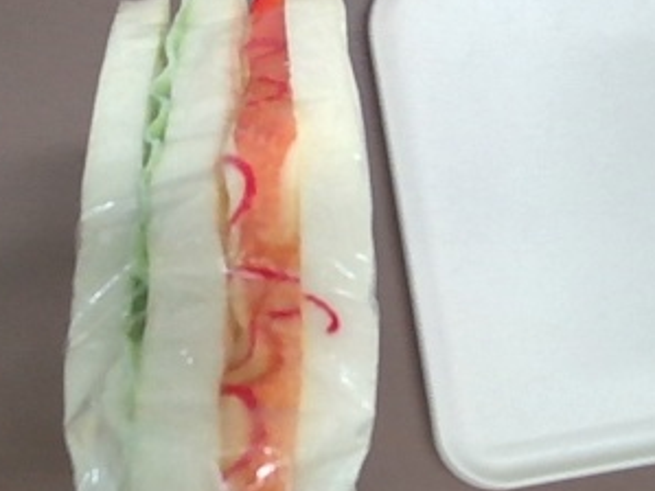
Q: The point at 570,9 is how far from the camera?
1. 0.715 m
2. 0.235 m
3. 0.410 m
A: 3
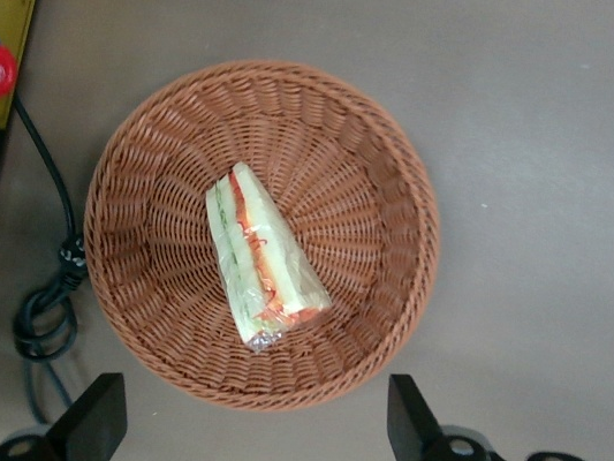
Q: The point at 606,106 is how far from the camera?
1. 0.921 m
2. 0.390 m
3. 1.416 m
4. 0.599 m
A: 2
